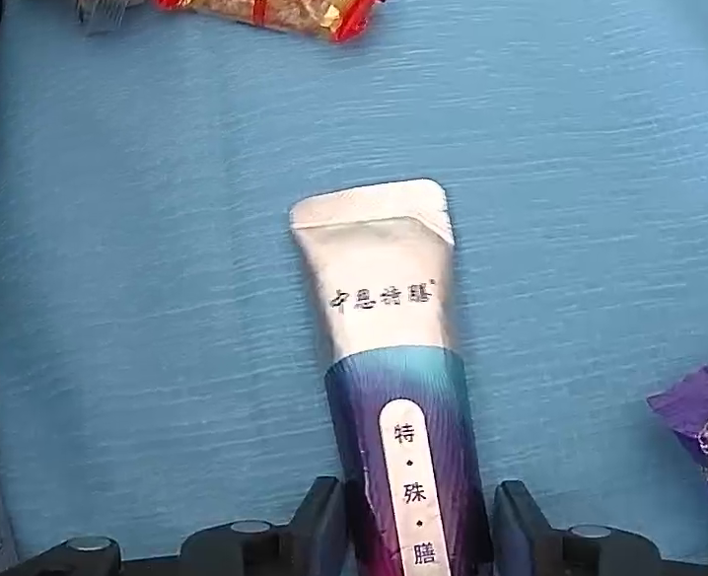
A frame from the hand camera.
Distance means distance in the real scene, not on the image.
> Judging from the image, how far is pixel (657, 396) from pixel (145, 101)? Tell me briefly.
Roughly 17.0 cm in a straight line.
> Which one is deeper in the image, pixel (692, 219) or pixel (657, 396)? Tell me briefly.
Pixel (692, 219) is the more distant one.
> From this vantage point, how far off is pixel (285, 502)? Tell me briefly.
I'd estimate 16.9 cm.
